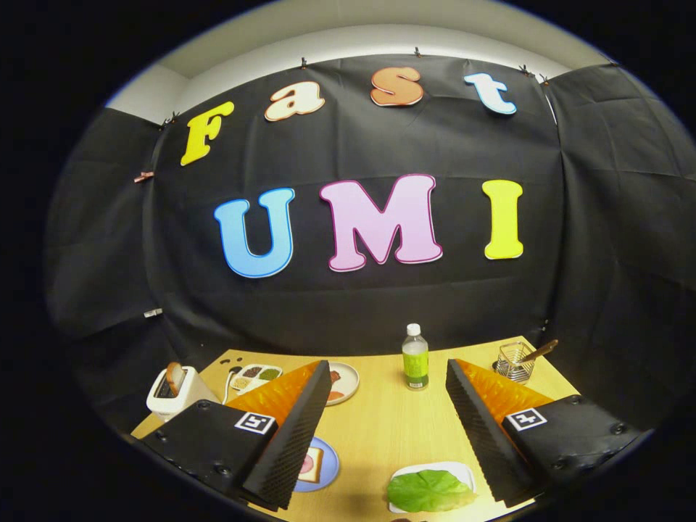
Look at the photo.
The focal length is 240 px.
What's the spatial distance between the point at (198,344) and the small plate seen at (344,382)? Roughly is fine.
83 centimetres.

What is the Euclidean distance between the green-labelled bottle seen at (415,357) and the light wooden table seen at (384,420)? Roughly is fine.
19 centimetres.

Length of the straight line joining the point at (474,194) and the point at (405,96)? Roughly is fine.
48 centimetres.

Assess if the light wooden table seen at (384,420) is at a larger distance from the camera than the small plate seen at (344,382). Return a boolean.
False

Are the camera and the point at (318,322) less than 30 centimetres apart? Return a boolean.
False

